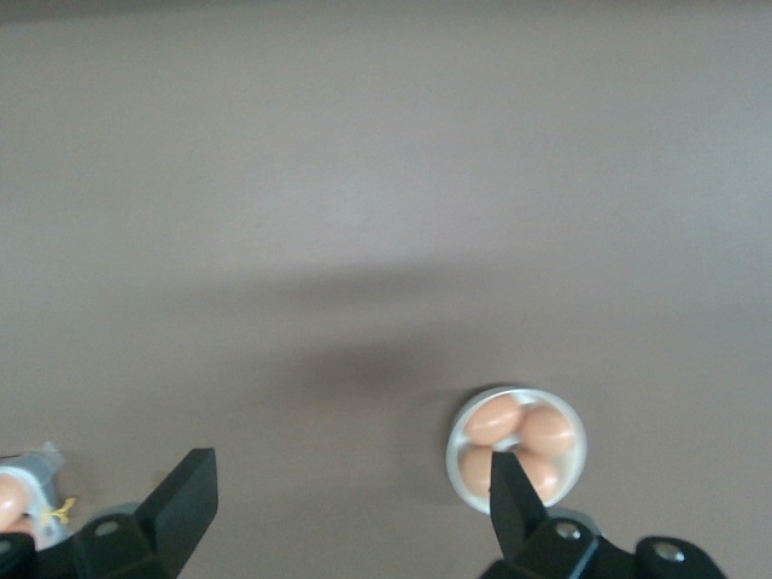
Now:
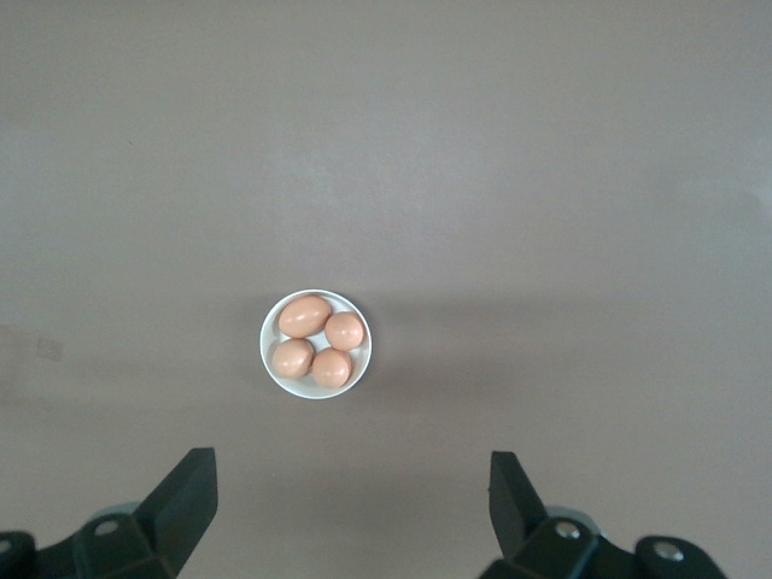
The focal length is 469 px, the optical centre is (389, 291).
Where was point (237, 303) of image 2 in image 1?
[398, 406]
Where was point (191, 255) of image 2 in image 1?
[339, 354]
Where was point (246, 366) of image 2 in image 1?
[413, 479]
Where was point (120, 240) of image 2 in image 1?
[250, 345]
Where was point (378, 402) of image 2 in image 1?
[568, 502]
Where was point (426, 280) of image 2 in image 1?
[617, 358]
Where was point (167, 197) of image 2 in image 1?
[306, 288]
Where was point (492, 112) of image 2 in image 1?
[683, 161]
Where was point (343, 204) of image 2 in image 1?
[519, 279]
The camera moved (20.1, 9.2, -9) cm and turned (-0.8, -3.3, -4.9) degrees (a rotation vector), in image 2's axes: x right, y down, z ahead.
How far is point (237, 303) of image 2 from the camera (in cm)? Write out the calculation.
Same point in image 1: (398, 406)
Lens distortion: small
With the camera's turn undone = (398, 406) rotated by (0.8, 3.3, 4.9) degrees = (415, 401)
Disparity in x = 415 - 237 = 178 px
Pixels from centre = 415 - 389 = 26 px
Depth = (focal length · move right - pixels from centre · move ahead) / disparity = (469 · 20.1 - 26 · (-9)) / 178 = (9426.9 - (-234)) / 178 = 9660.9 / 178 = 54.3 cm
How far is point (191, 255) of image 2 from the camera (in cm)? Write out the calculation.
Same point in image 1: (339, 354)
Lens distortion: small
With the camera's turn undone = (339, 354) rotated by (0.8, 3.3, 4.9) degrees = (361, 344)
Disparity in x = 361 - 191 = 170 px
Pixels from centre = 361 - 389 = -28 px
Depth = (focal length · move right - pixels from centre · move ahead) / disparity = (469 · 20.1 - (-28) · (-9)) / 170 = (9426.9 - 252) / 170 = 9174.9 / 170 = 54.0 cm
